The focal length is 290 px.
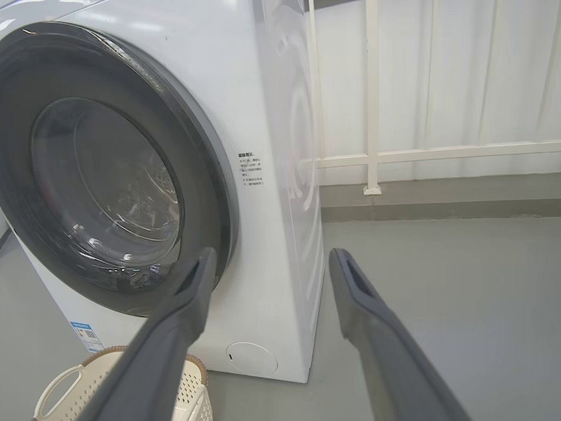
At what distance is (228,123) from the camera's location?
347mm

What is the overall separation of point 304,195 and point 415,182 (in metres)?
0.741

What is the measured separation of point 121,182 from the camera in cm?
46.0

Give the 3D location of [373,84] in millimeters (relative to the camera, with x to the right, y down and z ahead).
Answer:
(302, -410, 930)

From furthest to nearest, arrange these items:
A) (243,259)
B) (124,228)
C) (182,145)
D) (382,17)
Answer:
(382,17) > (124,228) > (243,259) > (182,145)

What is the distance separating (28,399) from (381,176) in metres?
1.242

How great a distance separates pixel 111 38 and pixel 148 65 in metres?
0.052

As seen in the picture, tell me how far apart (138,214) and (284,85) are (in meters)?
0.321

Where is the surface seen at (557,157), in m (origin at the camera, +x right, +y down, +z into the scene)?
(0.956, -0.183, 0.985)

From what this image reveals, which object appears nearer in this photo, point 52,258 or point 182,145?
point 182,145

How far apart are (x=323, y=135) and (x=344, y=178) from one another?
0.628 feet

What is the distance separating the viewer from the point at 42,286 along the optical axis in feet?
3.213

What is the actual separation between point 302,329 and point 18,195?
555 mm

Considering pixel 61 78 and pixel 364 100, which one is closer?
pixel 61 78

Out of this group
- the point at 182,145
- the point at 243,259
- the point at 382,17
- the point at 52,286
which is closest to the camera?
the point at 182,145

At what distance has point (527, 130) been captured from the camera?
943mm

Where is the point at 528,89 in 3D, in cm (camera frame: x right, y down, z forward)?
(77.8, -37.8, 89.0)

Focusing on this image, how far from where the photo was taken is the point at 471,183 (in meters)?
1.057

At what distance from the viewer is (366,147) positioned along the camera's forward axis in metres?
1.048

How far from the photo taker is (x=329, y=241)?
0.998m

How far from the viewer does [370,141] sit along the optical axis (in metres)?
1.015

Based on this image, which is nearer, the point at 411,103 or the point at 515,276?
the point at 515,276

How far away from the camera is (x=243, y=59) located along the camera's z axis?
312mm
